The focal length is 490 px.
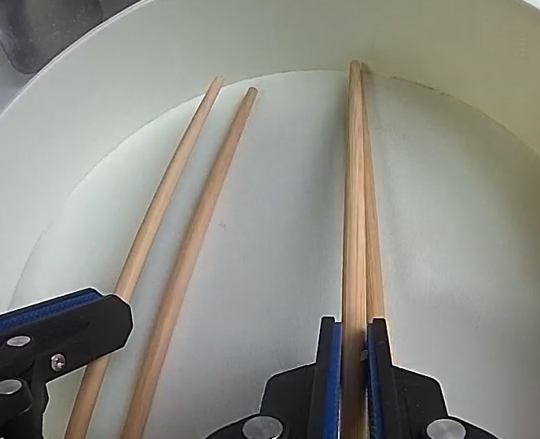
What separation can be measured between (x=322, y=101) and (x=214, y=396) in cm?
12.7

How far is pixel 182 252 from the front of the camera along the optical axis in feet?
0.616

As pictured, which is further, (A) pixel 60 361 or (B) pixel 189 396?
(B) pixel 189 396

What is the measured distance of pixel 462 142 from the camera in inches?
6.69

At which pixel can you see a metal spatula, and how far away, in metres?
[45,2], 0.313 metres

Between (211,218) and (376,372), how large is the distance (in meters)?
0.113

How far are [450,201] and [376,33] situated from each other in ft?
0.247

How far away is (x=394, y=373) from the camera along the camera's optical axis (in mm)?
97

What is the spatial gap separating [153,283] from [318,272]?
6.8 cm

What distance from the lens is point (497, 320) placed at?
0.137 metres

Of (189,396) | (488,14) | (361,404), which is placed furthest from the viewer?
(189,396)

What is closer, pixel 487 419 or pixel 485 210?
pixel 487 419

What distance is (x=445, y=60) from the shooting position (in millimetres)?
169

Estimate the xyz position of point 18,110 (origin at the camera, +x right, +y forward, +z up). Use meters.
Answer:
(-0.119, 0.200, 0.050)

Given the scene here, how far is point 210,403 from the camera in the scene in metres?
0.159

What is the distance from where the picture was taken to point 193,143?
215mm

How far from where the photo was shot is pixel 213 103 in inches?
8.81

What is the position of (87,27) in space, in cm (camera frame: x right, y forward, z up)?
(-14.7, 33.8, 14.7)
